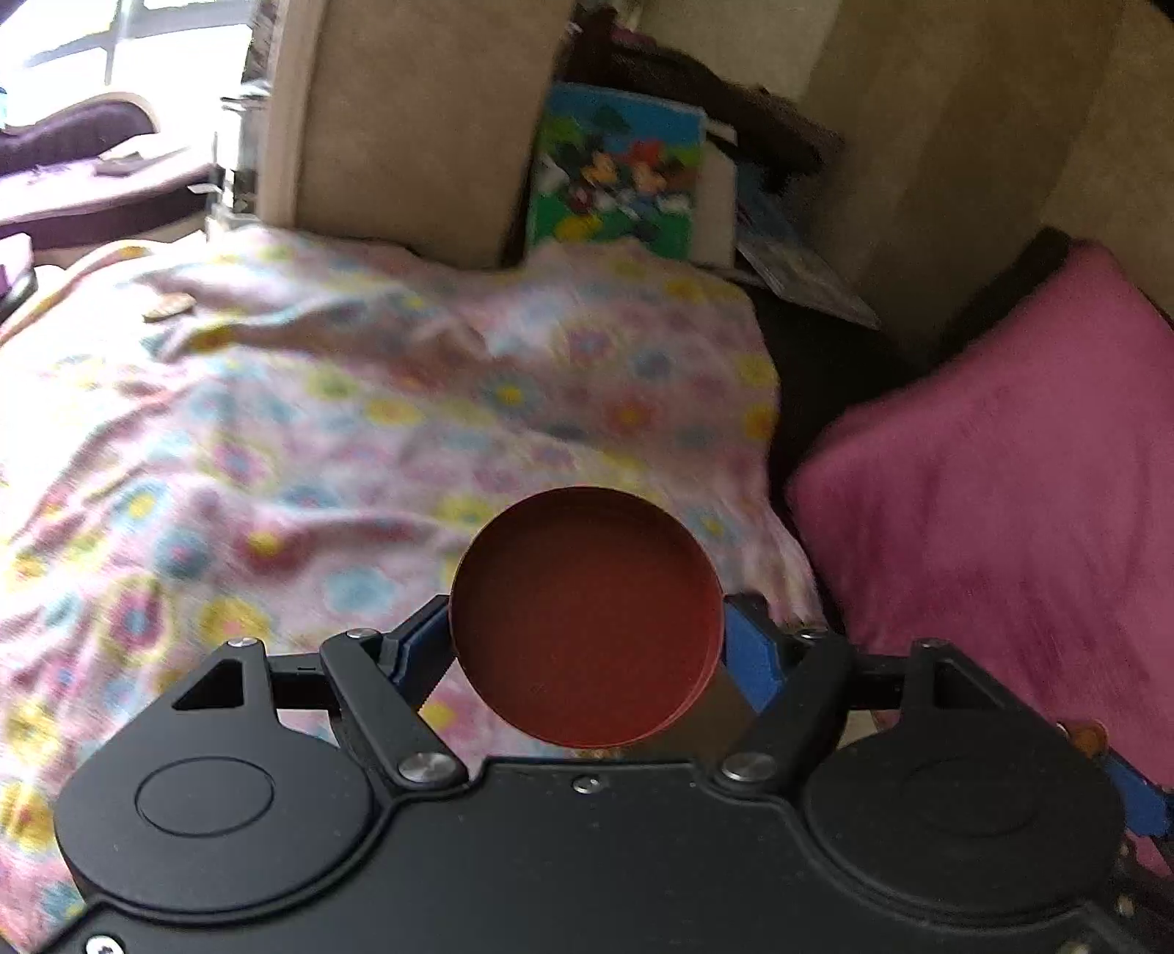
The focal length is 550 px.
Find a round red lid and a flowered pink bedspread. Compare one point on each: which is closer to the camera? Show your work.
Round red lid: at (587, 621), depth ≈ 14.2 cm
Flowered pink bedspread: at (293, 439), depth ≈ 43.0 cm
Comparison: 14.2 < 43.0
Closer to the camera: round red lid
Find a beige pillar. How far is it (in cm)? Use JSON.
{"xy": [412, 124], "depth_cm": 61.1}
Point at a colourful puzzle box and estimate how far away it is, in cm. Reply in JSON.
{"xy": [616, 175], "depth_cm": 71.8}
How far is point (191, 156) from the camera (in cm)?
88.4
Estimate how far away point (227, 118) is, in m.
0.771
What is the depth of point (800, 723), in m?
0.069
